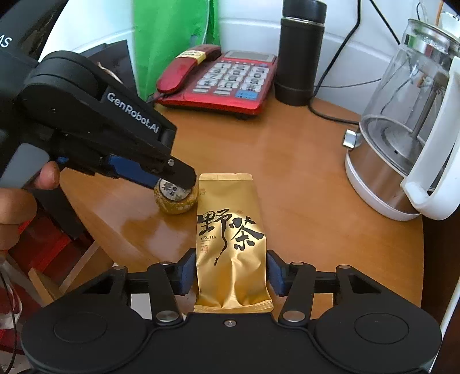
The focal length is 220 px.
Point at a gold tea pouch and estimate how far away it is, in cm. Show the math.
Location: (230, 244)
Edges: (196, 243), (266, 243)
Span in pixels = 266 - 196 = 70 px
Physical span ~ 5.2 cm
Distance = focal length * physical span / span in pixels = 220 * 5.2 / 70 = 16.3 cm
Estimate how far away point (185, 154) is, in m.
0.254
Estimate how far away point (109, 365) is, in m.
0.033
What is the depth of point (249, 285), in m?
0.129
